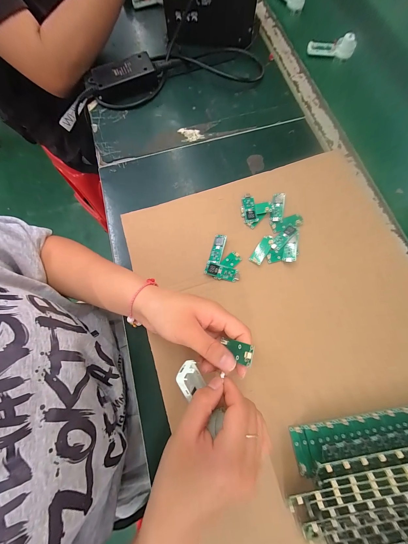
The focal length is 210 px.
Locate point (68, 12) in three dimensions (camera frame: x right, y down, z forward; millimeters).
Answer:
(-242, -464, 368)

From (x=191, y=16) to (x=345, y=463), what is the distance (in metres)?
0.732

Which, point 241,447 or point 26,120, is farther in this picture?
point 26,120

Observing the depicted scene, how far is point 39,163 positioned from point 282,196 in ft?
5.122

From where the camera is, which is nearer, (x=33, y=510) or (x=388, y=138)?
(x=33, y=510)

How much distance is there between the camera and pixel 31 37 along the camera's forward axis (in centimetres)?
36.0

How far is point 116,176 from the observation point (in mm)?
367

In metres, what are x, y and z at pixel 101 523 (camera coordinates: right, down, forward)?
(-0.121, 0.298, 0.243)

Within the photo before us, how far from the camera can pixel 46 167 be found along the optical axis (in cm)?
127.3

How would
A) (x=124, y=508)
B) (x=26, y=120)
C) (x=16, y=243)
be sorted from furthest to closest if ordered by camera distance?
1. (x=26, y=120)
2. (x=124, y=508)
3. (x=16, y=243)

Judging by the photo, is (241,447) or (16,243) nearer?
(241,447)

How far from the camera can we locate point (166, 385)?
0.265 m

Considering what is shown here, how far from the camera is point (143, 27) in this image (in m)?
0.473

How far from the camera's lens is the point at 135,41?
44.5 centimetres

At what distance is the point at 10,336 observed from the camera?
0.537 feet

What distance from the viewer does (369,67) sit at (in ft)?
1.464

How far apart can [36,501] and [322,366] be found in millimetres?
304

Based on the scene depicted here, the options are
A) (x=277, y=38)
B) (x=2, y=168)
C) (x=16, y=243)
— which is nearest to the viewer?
(x=16, y=243)

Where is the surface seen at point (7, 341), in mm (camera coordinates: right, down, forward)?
(-154, 54, 161)

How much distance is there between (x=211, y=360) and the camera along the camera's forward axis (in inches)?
7.46

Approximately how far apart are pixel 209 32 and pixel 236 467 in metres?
0.685

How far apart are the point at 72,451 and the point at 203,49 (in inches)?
26.96

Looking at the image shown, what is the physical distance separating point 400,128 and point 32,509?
95.2 centimetres
